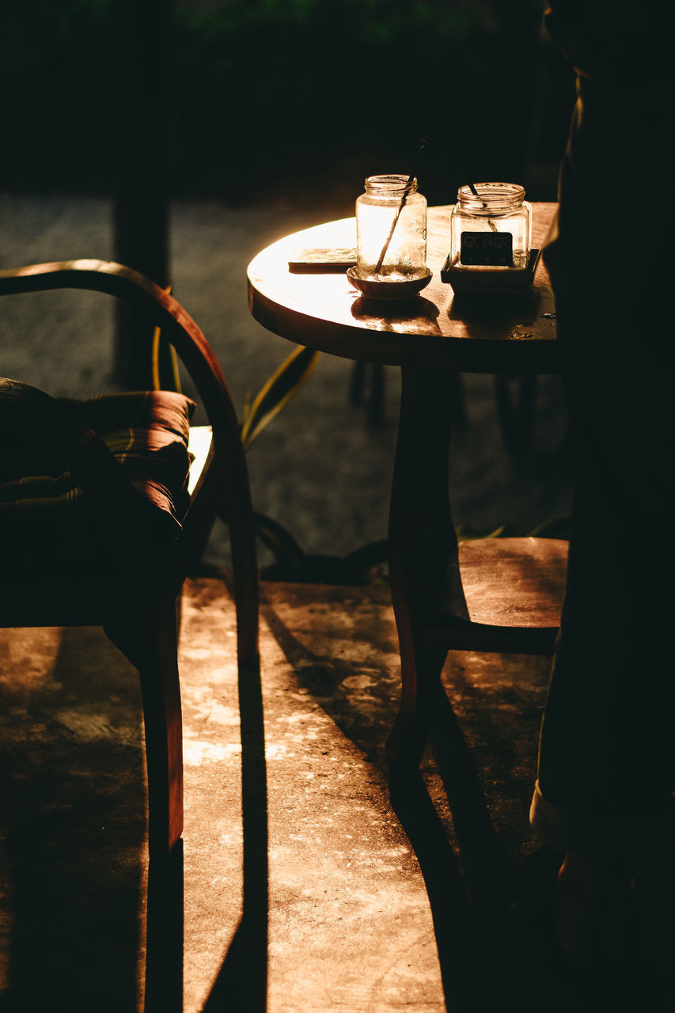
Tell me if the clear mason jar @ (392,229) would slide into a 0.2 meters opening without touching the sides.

Yes.

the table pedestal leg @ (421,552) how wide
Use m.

About 0.1 meters.

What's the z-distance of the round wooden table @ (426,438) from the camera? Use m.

About 2.0 meters.

